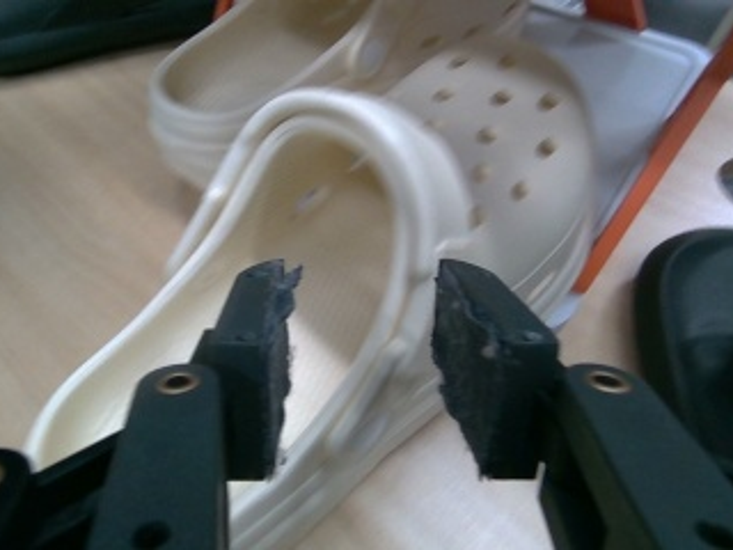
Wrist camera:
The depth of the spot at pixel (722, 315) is 206 mm.
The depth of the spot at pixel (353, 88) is 238 mm.
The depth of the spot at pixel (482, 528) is 179 mm.
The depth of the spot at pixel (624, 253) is 253 mm.
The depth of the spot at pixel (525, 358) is 75 mm.
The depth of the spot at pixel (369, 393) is 155 mm.
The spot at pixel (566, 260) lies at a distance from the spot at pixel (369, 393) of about 104 mm.
